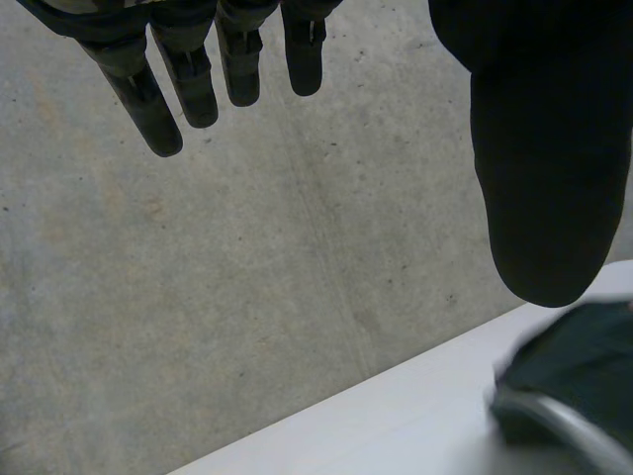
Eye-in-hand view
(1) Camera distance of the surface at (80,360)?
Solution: Roughly 58.7cm from the viewpoint.
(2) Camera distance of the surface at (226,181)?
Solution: Roughly 65.1cm from the viewpoint.
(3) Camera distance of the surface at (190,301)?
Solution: Roughly 63.2cm from the viewpoint.
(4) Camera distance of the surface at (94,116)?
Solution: Roughly 59.7cm from the viewpoint.
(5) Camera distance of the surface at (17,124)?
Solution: Roughly 56.8cm from the viewpoint.
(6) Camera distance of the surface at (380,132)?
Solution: Roughly 73.0cm from the viewpoint.
